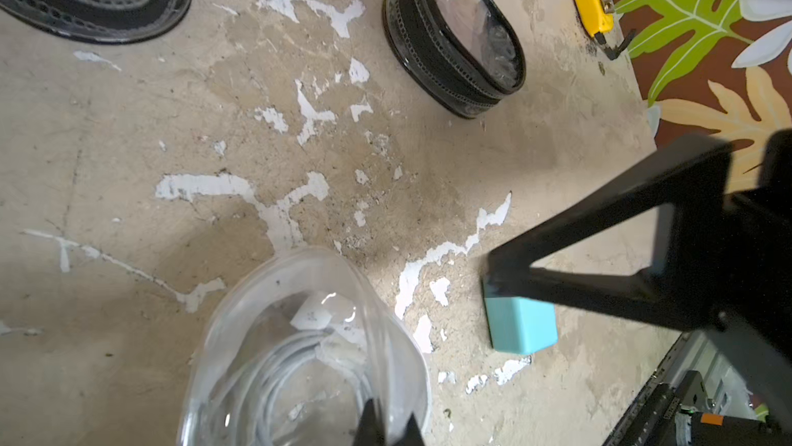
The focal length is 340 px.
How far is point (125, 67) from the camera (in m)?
0.13
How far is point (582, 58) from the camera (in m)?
0.41
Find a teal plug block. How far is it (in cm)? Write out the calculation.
Location: (519, 318)
Edges: (488, 324), (556, 327)
Apparent size = sqrt((556 - 488)**2 + (327 - 324)**2) = 68 px
Physical size ~ 4.3 cm
Distance = focal length * physical size / apparent size = 340 * 4.3 / 68 = 21.5 cm
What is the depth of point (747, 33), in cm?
48.5
